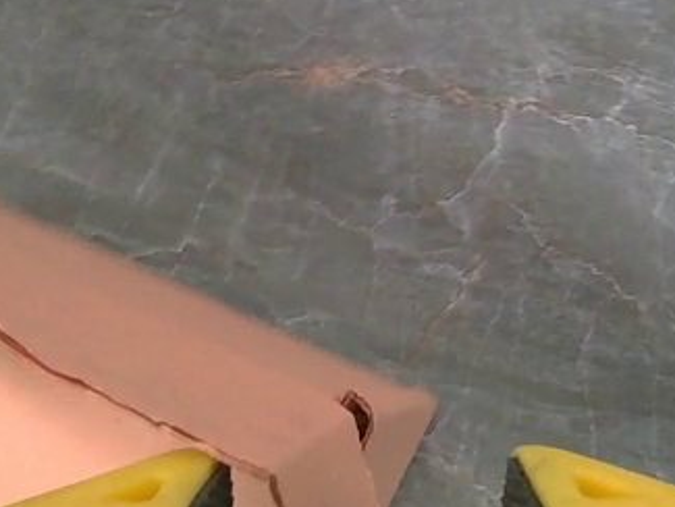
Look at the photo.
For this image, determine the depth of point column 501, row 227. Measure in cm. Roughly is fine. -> 25 centimetres.
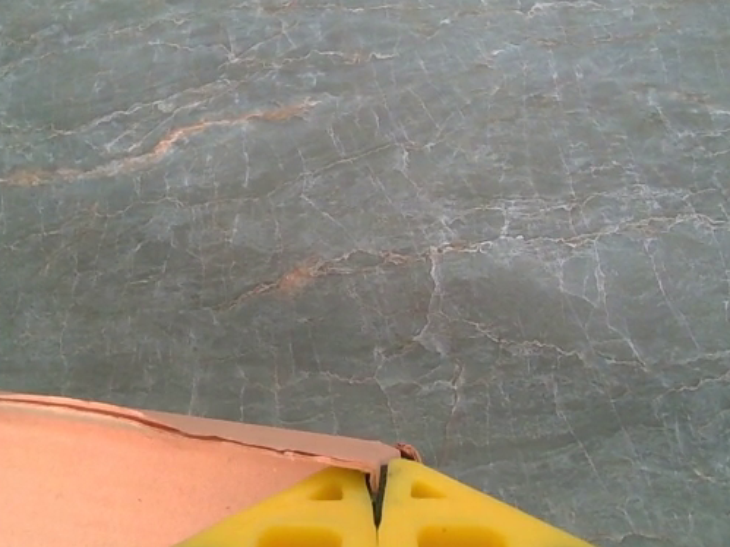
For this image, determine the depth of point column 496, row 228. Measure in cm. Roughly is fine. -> 26 centimetres.
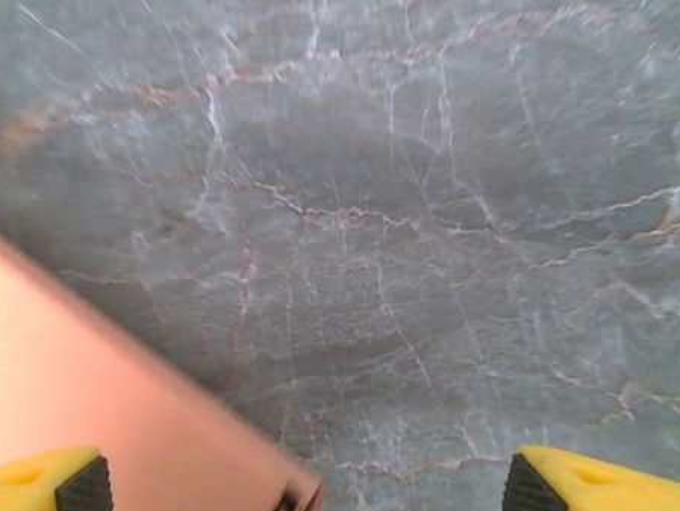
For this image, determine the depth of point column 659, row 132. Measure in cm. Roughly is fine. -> 18 centimetres.
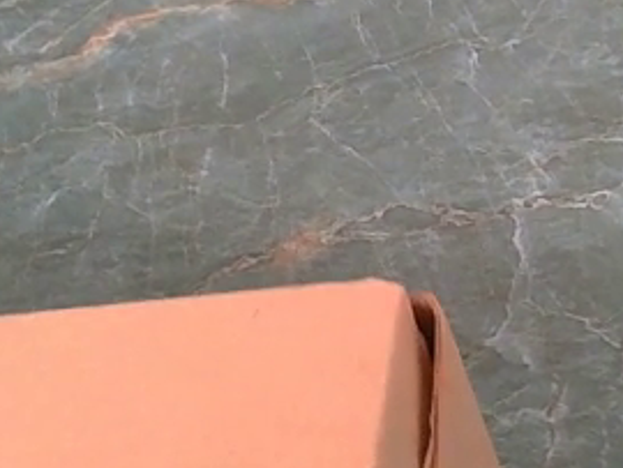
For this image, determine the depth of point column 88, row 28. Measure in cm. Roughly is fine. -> 32 centimetres.
